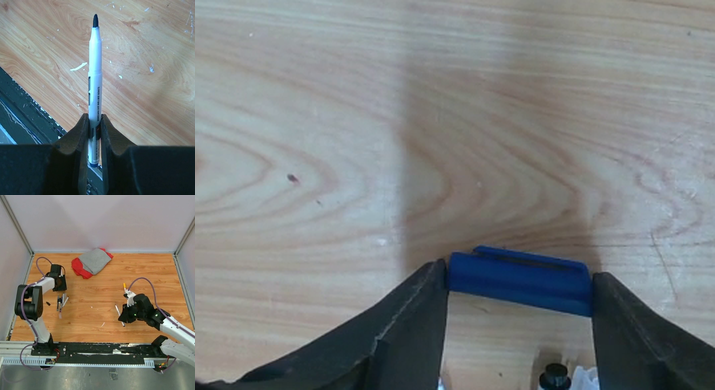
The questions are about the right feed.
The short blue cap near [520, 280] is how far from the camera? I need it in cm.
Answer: Approximately 14.2 cm.
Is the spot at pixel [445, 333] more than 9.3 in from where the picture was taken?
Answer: No.
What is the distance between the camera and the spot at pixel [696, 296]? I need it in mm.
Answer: Approximately 146 mm.
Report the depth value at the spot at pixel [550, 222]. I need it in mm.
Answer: Approximately 144 mm.
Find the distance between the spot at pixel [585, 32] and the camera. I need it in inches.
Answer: Approximately 5.1 in.
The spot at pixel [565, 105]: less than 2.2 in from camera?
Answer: No.
